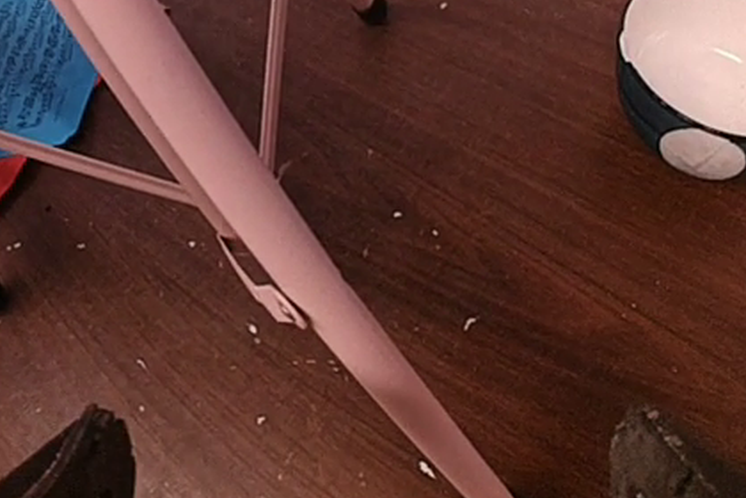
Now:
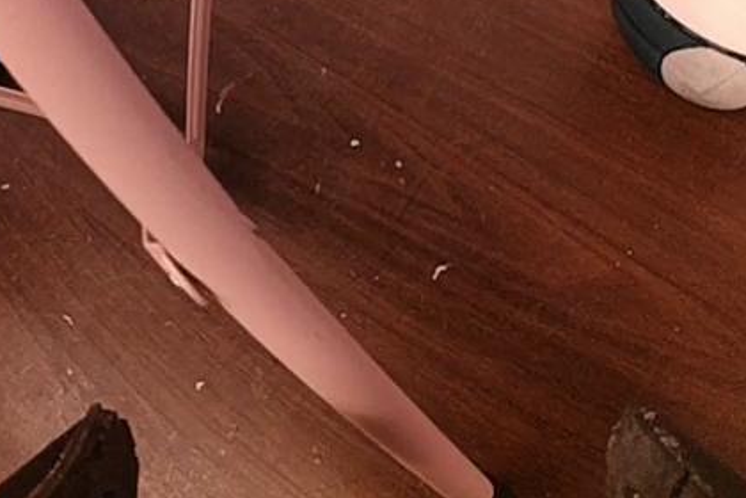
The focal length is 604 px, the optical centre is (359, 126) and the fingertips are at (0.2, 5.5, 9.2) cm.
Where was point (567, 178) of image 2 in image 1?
[580, 243]
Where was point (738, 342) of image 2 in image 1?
[730, 380]
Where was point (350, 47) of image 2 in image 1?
[393, 130]
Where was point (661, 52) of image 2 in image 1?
[658, 133]
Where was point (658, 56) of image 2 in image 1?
[656, 136]
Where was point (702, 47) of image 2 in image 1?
[692, 128]
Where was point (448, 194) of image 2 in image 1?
[478, 258]
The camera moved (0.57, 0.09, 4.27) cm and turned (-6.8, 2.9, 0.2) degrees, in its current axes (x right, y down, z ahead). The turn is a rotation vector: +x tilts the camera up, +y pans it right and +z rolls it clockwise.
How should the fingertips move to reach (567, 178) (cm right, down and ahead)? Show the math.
Same point in image 1: (580, 243)
Lens distortion: too large to triangulate
Depth ≈ 23.7 cm
Right of the camera ≈ 8.5 cm
Down from the camera ≈ 2.2 cm
From the fingertips = (right, down, depth) - fingertips = (8.5, 2.2, 23.7) - (0.2, 5.5, 9.2) = (8.3, -3.3, 14.5) cm
Between the fingers? no
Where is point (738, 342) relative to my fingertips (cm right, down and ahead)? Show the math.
Same point in image 1: (730, 380)
Lens distortion: too large to triangulate
Depth ≈ 19.2 cm
Right of the camera ≈ 14.7 cm
Down from the camera ≈ 8.4 cm
From the fingertips = (right, down, depth) - fingertips = (14.7, 8.4, 19.2) - (0.2, 5.5, 9.2) = (14.5, 2.9, 10.0) cm
Between the fingers? no
